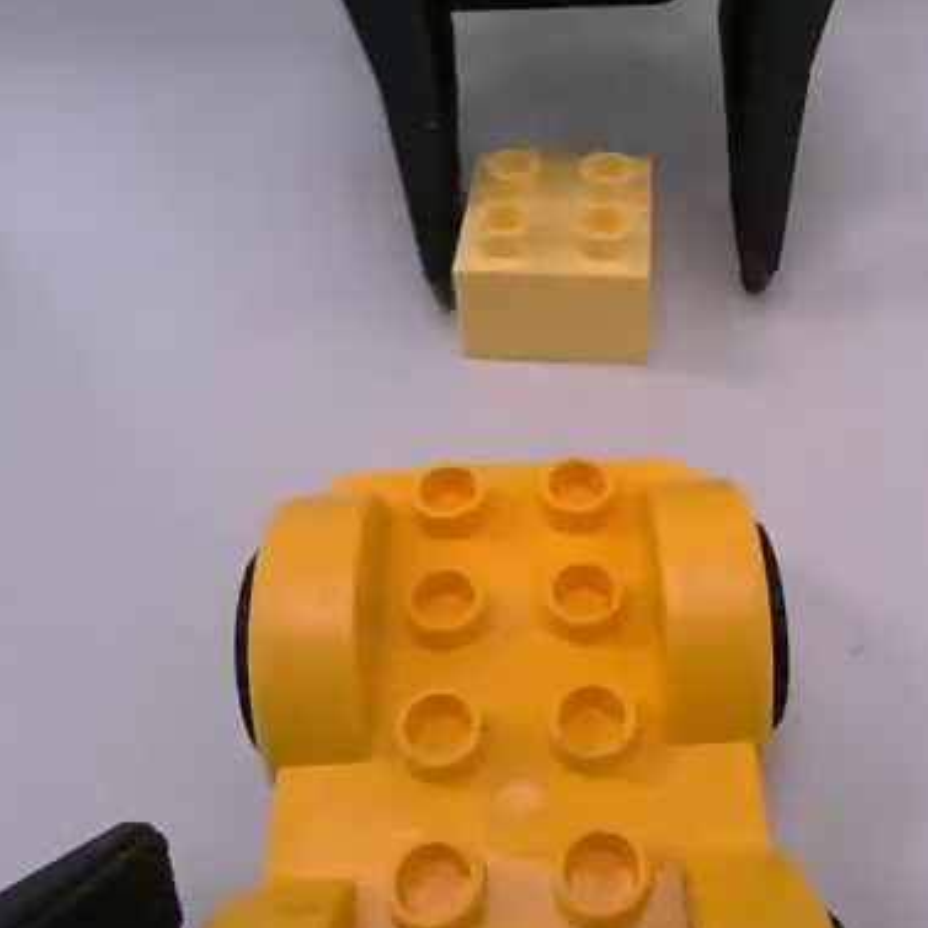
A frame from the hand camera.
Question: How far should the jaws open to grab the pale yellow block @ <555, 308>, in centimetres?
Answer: 3.2 centimetres

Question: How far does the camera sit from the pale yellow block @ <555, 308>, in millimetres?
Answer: 163 millimetres

